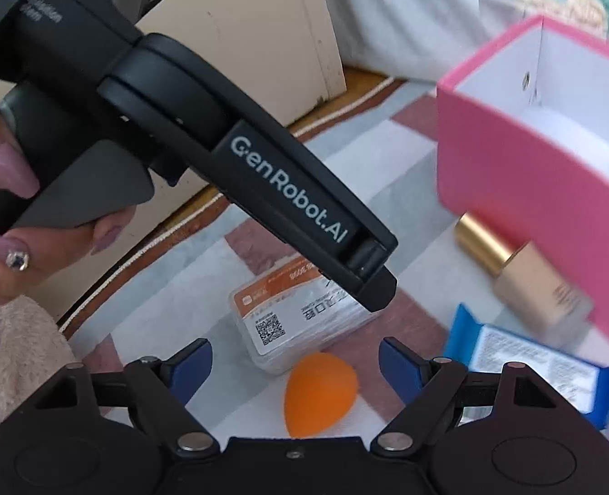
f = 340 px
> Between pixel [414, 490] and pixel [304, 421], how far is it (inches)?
5.1 in
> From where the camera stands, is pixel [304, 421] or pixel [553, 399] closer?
Pixel [553, 399]
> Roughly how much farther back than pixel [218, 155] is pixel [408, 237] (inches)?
6.7 in
